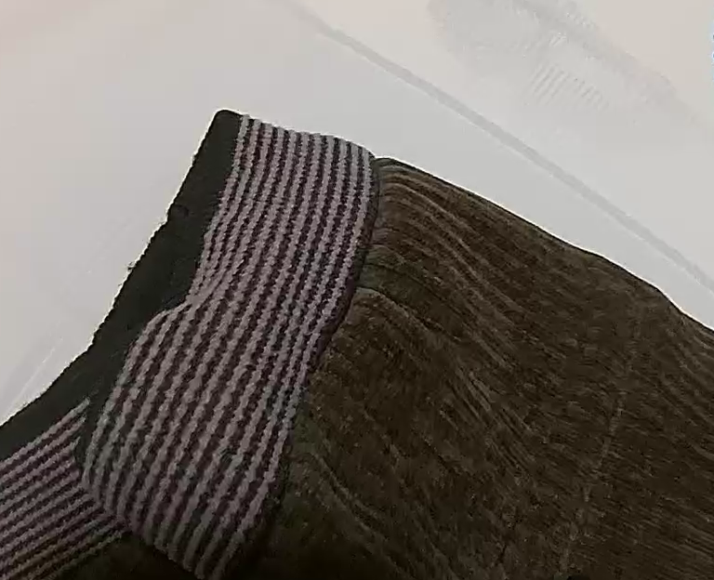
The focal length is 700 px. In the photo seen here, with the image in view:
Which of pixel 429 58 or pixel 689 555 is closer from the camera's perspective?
pixel 689 555

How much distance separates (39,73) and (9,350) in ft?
0.361

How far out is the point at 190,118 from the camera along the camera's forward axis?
0.239m

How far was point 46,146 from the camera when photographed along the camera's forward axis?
0.754ft

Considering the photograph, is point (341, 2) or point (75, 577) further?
point (341, 2)

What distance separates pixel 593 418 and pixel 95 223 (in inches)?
6.67

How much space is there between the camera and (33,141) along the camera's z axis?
0.755 ft

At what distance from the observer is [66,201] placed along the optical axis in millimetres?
223

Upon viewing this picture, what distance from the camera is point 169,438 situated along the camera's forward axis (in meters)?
0.110

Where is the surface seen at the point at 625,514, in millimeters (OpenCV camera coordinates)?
(57, 47, 133)

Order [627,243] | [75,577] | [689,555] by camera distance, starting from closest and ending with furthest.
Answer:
[75,577] → [689,555] → [627,243]

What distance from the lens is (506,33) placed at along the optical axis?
270 mm

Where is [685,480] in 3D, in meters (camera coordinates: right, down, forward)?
(0.073, 0.041, 0.137)

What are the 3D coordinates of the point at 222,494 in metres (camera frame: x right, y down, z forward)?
(-0.023, 0.032, 0.108)

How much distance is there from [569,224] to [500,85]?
64 mm

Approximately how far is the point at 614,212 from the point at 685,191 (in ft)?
0.122

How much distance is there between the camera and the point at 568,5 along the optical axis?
28.2 centimetres

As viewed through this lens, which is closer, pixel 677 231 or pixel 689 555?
pixel 689 555

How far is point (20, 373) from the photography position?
201 millimetres

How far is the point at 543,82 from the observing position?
0.863 ft

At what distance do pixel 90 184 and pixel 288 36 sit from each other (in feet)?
0.304

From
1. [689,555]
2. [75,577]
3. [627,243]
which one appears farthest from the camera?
[627,243]

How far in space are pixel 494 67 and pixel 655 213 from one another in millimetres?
86
